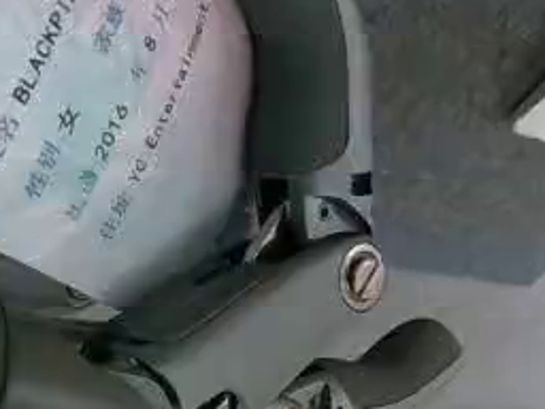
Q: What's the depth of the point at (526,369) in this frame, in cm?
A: It's roughly 236.6 cm from the lens.
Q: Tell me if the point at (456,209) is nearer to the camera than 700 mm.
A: no
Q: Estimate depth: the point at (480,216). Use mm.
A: It's roughly 1728 mm from the lens.
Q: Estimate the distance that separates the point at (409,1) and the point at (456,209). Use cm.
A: 55.0 cm
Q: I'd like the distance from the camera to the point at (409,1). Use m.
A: Somewhere near 1.244 m.
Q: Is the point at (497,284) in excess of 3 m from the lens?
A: no
